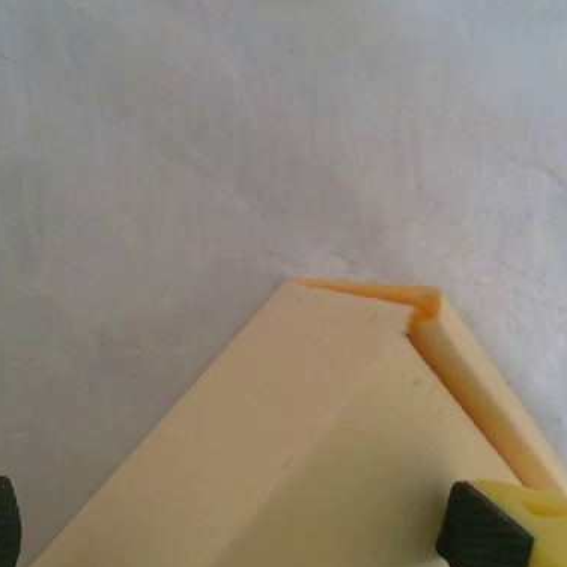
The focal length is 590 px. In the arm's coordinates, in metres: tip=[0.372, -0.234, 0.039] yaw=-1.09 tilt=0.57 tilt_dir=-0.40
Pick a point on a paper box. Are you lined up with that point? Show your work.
Paper box: at (354, 482)
Spot straight below the gripper: (229, 511)
Offset right in the image ≈ 0.012 m
Offset up in the image ≈ 0.008 m
Image right, in the arm's axes = (cos(yaw), sin(yaw)) = (cos(-1.09), sin(-1.09)) = (0.462, -0.887)
Image up, in the arm's axes = (-sin(yaw), cos(yaw)) = (0.887, 0.462)
Move = offset right × image right + offset up × image up = 0.012 × (0.462, -0.887) + 0.008 × (0.887, 0.462) = (0.013, -0.007) m
Target = tip + move = (0.372, -0.234) + (0.013, -0.007) = (0.385, -0.241) m
Length of the move = √(0.013² + (-0.007)²) = 0.015 m
Lined up (within 0.02 m)? 0.015 < 0.02, so yes
